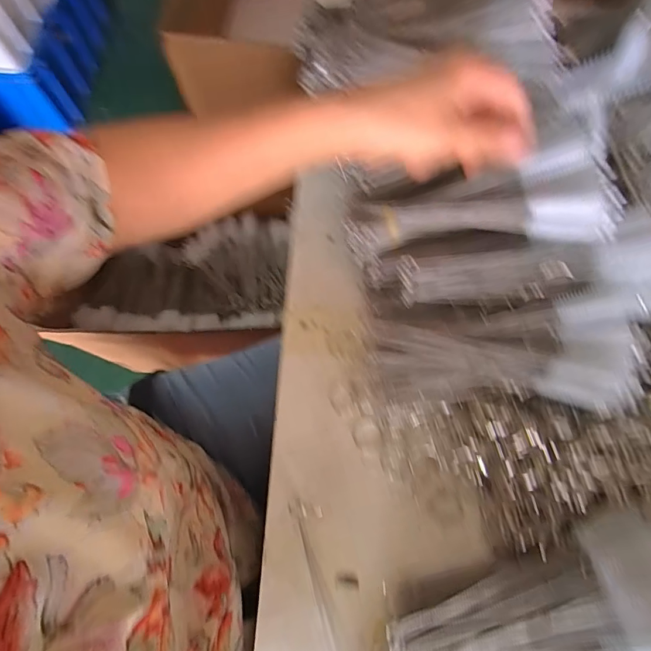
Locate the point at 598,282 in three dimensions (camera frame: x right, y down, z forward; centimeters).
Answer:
(21.1, -3.3, 31.0)

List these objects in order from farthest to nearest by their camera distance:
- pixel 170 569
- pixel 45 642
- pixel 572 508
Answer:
pixel 572 508 > pixel 170 569 > pixel 45 642

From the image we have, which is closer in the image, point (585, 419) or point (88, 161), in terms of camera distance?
point (88, 161)

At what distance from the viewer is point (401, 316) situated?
34.6cm

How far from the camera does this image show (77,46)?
50.94 inches

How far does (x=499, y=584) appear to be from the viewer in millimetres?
281

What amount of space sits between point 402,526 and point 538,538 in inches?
3.87

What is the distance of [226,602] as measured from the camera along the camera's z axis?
0.929ft

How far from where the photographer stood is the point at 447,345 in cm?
32.9

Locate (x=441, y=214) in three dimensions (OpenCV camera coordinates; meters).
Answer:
(0.099, -0.095, 0.344)

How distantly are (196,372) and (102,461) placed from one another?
0.254 meters

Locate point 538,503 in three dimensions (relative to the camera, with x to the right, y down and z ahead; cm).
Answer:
(16.1, 13.5, 30.3)

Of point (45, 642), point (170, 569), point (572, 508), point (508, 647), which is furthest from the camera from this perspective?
point (572, 508)

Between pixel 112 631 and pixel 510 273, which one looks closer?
pixel 112 631

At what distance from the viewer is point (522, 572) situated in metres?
0.283

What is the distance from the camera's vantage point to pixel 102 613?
7.11 inches

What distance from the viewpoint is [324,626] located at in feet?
0.982

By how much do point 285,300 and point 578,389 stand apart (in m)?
0.249

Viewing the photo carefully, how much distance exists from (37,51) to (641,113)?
4.980 ft

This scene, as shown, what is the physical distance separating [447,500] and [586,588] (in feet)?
0.328

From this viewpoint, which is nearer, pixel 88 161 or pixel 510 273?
pixel 88 161

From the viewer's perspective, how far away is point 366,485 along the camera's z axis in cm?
33.0

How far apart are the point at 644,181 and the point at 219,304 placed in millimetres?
703
